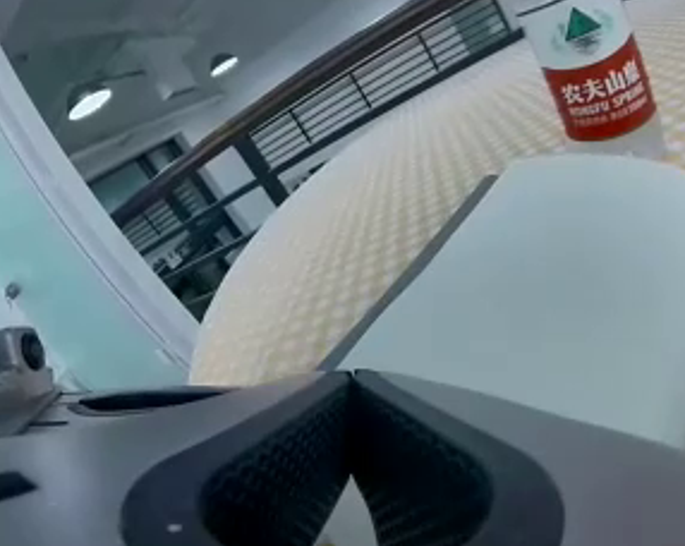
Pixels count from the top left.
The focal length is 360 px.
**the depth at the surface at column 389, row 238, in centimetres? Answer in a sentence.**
Along the camera's viewing axis, the surface at column 389, row 238 is 32.5 cm out.

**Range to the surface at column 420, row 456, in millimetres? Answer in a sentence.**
From the lens, the surface at column 420, row 456 is about 86 mm away.

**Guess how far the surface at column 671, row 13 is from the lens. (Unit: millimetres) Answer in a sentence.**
In this image, the depth of the surface at column 671, row 13 is roughly 314 mm.

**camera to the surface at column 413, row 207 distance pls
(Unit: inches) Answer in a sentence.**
Relative to the camera, the surface at column 413, row 207 sits at a depth of 13.5 in.

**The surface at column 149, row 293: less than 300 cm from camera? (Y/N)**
Y

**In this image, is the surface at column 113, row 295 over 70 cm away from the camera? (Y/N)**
Y

